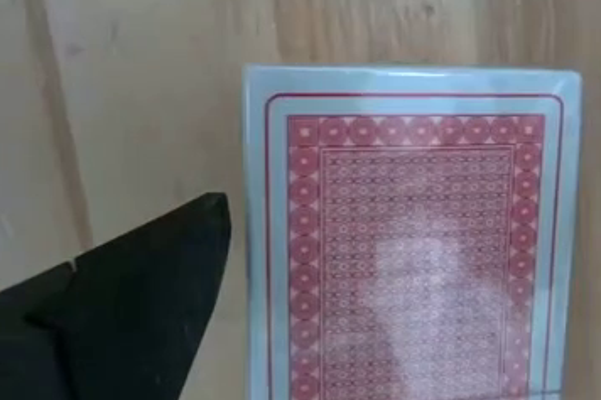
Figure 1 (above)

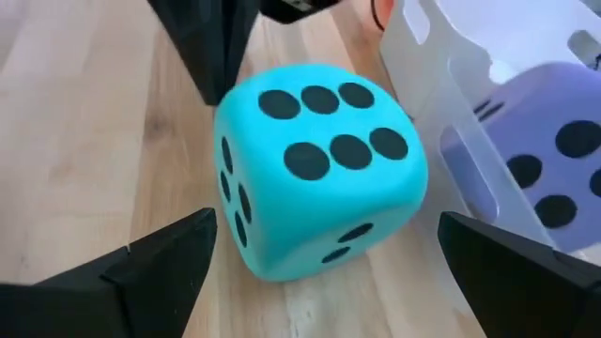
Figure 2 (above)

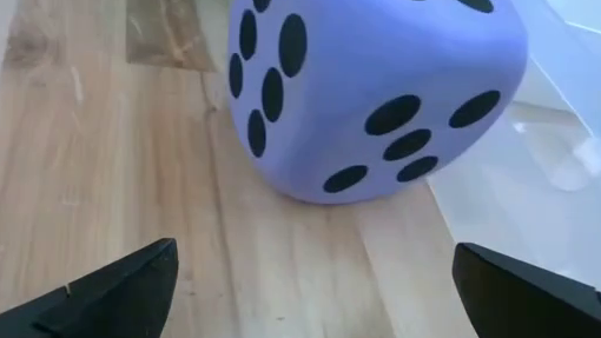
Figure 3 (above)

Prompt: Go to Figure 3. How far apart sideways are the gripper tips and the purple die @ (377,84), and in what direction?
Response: 1.4cm right

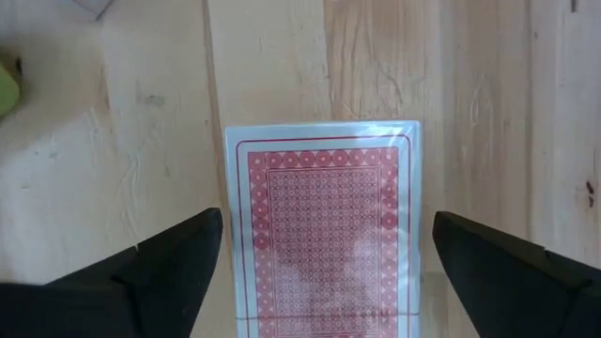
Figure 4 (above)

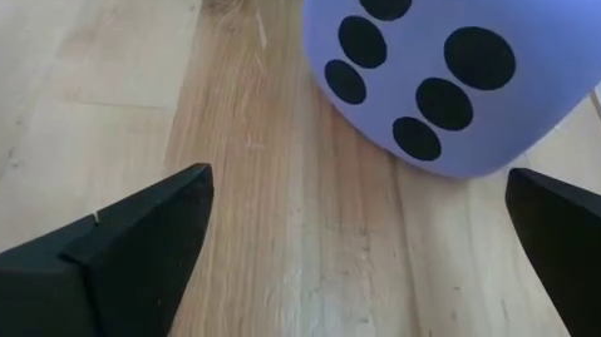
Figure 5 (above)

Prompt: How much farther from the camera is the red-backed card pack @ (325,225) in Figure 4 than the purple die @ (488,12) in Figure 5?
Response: 3.3cm

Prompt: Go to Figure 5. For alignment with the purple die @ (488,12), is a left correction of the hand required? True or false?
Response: False

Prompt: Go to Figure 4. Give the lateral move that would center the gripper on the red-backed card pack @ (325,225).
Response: 0.1cm left

